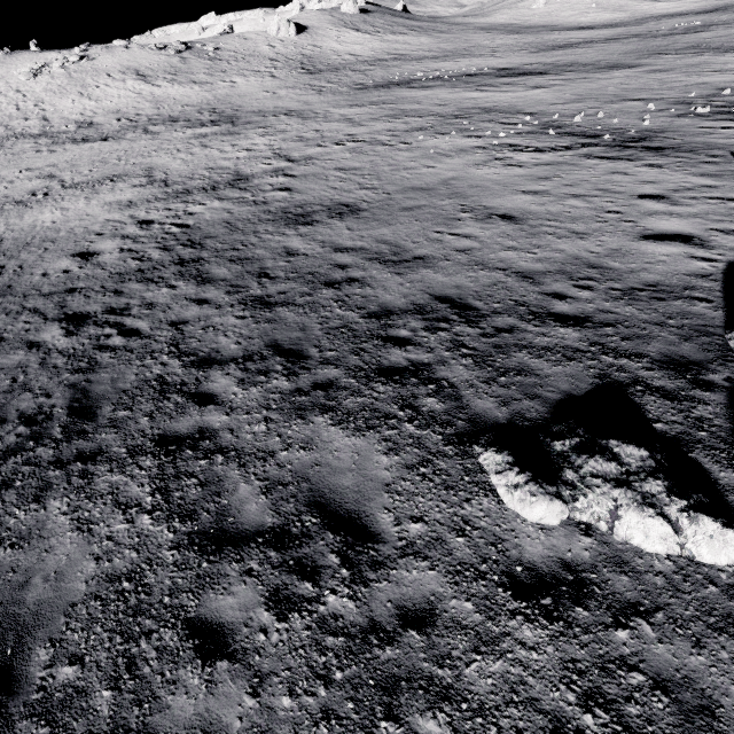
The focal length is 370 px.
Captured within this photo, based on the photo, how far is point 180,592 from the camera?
448 cm

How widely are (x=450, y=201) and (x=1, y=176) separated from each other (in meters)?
30.9

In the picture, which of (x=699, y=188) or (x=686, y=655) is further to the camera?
(x=699, y=188)

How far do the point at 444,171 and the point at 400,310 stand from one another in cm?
1104

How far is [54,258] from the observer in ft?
46.0

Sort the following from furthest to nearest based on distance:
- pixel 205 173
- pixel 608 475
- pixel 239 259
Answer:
pixel 205 173, pixel 239 259, pixel 608 475

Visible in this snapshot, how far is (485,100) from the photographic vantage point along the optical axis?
26.6 m

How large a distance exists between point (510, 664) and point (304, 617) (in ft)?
7.26

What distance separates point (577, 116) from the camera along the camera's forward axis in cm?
2027

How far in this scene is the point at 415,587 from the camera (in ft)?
14.1

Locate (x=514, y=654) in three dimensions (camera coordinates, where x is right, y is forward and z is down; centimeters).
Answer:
(149, 372, 291)

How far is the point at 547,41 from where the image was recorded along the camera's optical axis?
47.4m

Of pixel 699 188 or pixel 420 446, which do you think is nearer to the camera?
pixel 420 446

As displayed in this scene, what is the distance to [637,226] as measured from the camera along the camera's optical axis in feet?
36.5

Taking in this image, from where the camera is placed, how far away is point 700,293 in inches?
331

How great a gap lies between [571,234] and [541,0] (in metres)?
103

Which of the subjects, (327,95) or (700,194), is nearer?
(700,194)

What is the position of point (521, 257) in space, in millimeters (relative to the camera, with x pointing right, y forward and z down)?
(4380, 10422, -3110)

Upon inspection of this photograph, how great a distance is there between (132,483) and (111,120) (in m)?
41.3

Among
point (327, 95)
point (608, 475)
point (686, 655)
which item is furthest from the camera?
point (327, 95)

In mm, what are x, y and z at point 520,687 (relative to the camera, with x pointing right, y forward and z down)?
(1471, 3525, 3079)

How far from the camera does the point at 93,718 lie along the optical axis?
3.64 meters

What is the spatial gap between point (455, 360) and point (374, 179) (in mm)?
12781
